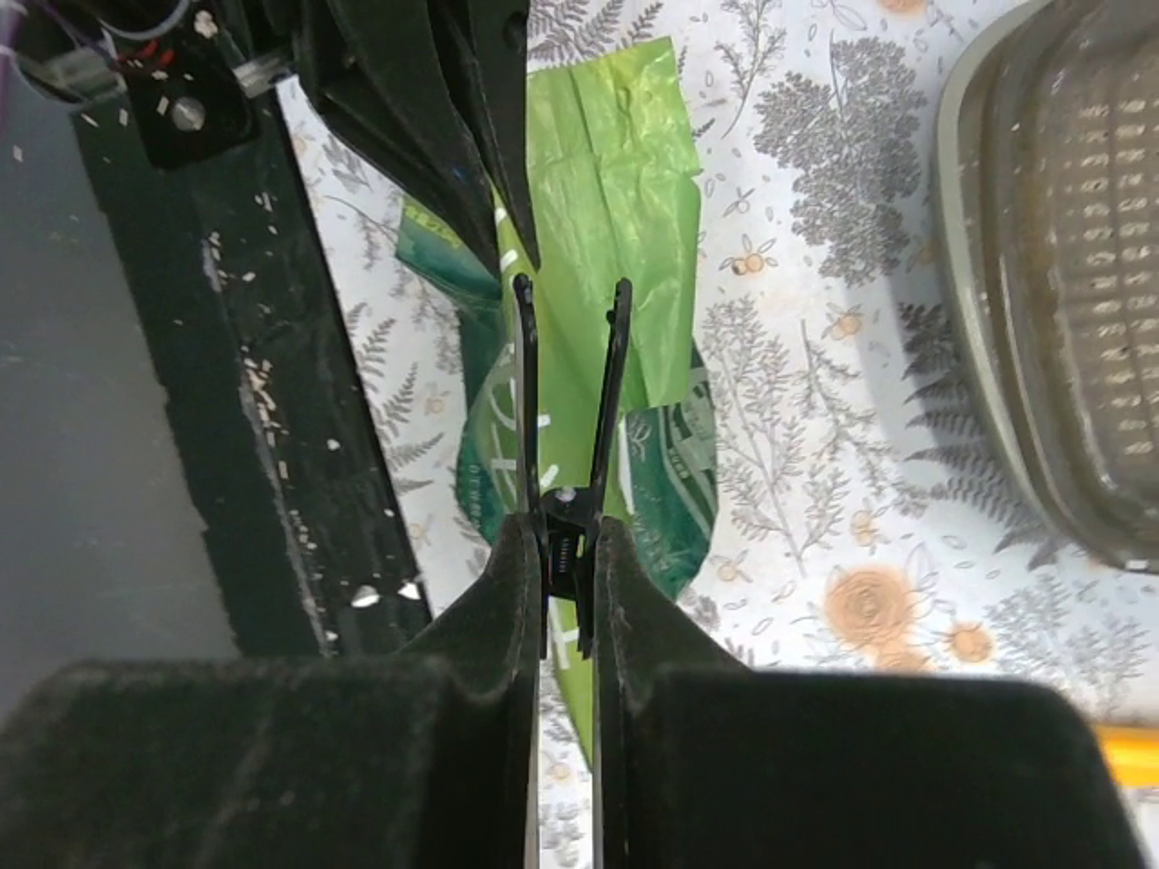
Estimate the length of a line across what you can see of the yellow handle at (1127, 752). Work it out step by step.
Actual span ~ 2.7 cm
Endpoints: (1127, 728), (1127, 786)
Apparent span = 786 - 728 = 58 px
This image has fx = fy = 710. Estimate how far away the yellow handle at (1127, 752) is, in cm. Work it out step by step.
Distance from the camera = focal length * actual span / apparent span = 710 * 2.7 / 58 = 33.1 cm
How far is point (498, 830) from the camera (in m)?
0.06
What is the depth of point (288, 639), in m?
0.42
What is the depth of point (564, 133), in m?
0.23
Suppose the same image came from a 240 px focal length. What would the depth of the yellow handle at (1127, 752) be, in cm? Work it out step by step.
Distance from the camera = focal length * actual span / apparent span = 240 * 2.7 / 58 = 11.2 cm
